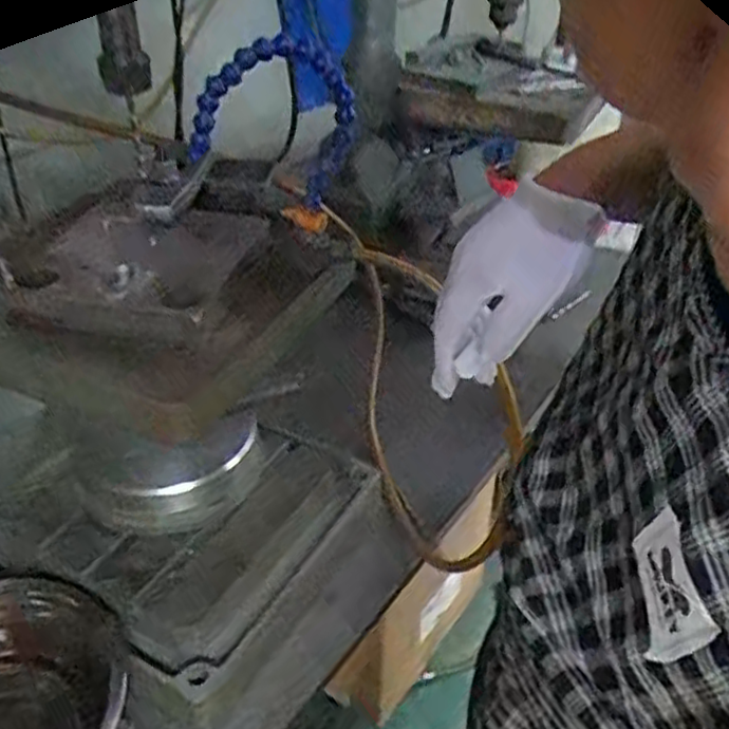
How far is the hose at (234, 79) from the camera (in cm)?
51.4
